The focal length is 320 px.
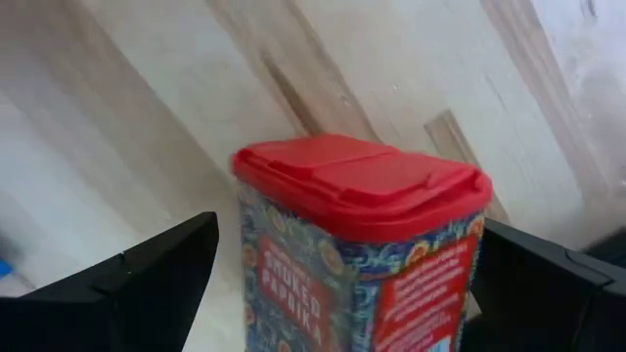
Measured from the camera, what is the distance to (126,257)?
73 millimetres

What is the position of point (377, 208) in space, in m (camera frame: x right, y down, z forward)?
(0.013, 0.007, 0.060)

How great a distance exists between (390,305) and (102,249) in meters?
0.119

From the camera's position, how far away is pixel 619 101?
0.126m

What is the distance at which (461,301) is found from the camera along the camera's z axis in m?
0.078

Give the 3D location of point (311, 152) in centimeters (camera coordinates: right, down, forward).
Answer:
(0.0, -0.6, 9.6)

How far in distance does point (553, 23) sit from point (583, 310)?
0.344ft

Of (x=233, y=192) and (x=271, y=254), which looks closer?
(x=271, y=254)

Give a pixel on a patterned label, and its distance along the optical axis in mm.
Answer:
(364, 279), 61 mm

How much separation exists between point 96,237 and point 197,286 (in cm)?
6.4

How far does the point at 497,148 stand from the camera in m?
0.127

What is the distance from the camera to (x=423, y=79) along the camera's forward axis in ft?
0.387

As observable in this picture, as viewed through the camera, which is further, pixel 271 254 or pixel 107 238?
pixel 107 238

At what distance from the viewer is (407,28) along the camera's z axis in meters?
0.112

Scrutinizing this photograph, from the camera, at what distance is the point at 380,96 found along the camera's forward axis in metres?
0.118

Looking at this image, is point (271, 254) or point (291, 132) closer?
point (271, 254)

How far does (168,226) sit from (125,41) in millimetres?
69

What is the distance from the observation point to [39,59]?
0.350ft
